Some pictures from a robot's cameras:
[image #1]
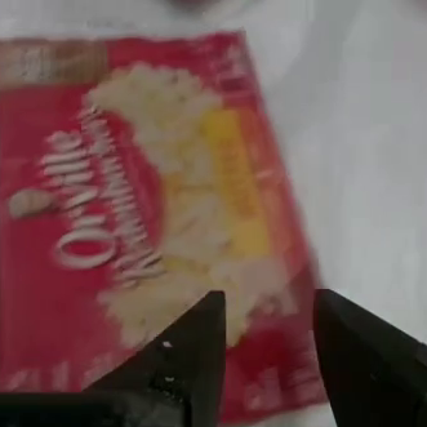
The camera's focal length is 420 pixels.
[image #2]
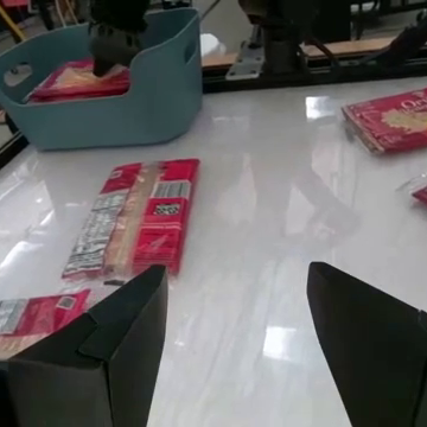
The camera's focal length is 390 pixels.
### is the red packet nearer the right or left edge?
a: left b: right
a

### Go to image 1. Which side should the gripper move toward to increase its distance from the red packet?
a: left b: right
b

